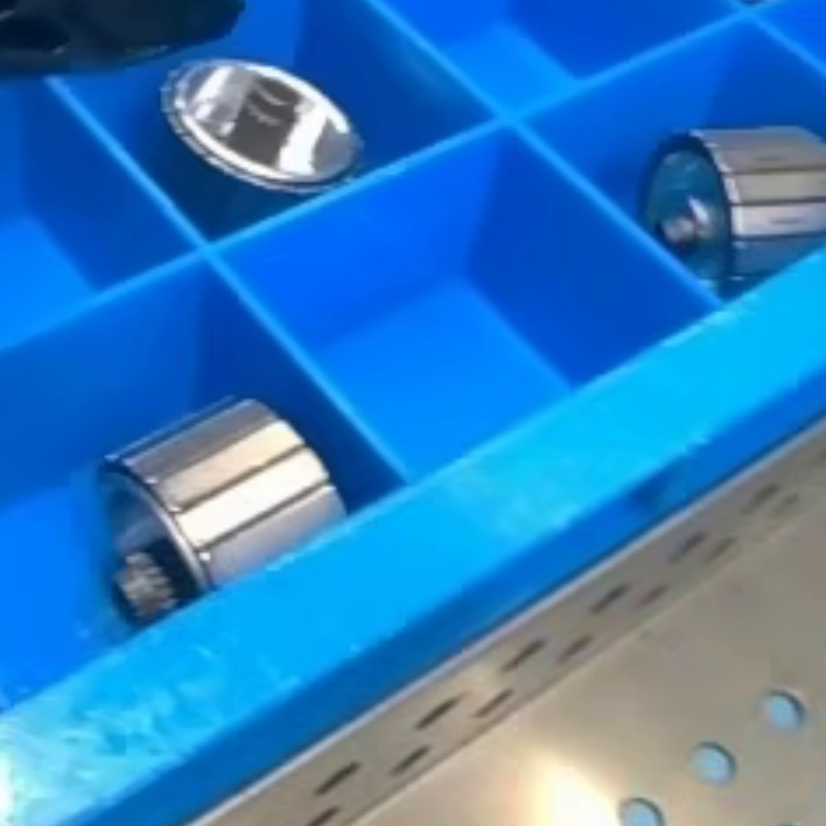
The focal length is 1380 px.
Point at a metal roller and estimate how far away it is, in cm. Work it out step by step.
Location: (218, 495)
Opposite edges: (114, 548), (308, 451)
Size in the image = sqrt((308 - 114)^2 + (548 - 451)^2) = 217 px
Actual size: about 3.0 cm
Depth = focal length * actual size / size in the image = 1380 * 3.0 / 217 = 19.1 cm
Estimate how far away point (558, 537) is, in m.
0.154
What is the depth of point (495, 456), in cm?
15.7
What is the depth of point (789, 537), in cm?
22.3
